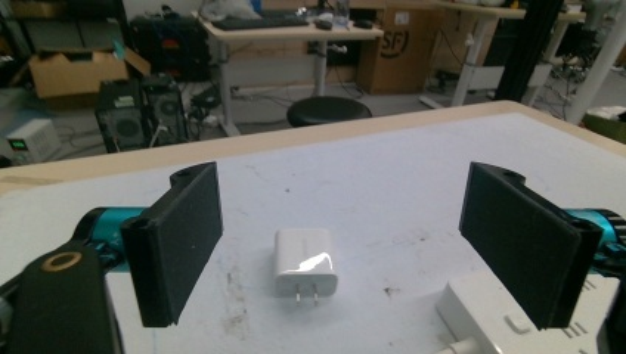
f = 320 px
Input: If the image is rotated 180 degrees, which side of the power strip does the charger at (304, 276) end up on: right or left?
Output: right
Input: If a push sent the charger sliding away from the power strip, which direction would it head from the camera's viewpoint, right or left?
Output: left
